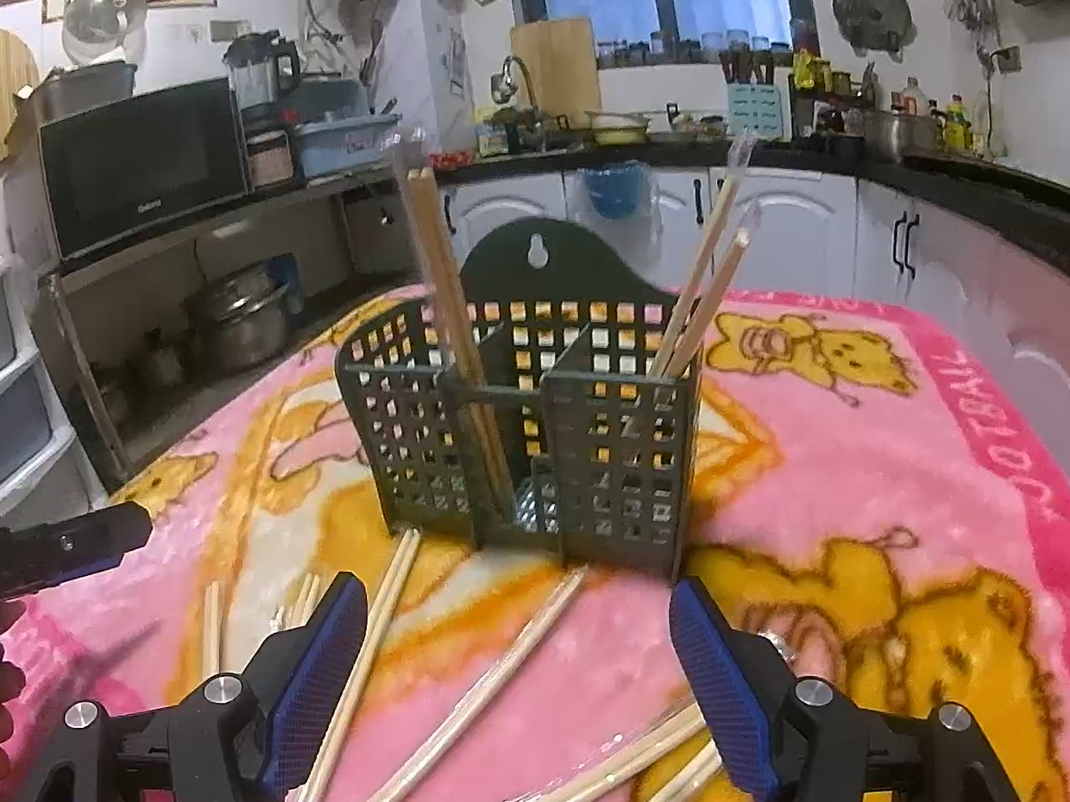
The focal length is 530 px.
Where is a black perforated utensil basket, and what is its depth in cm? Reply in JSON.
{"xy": [568, 326], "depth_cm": 27.6}
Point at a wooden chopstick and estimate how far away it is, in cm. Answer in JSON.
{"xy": [669, 735], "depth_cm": 17.5}
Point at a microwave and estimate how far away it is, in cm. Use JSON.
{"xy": [103, 174], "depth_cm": 59.3}
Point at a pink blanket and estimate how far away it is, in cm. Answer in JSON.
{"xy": [879, 512], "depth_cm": 25.4}
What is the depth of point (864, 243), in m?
1.04
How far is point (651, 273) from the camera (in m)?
1.41
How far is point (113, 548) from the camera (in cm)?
15.0
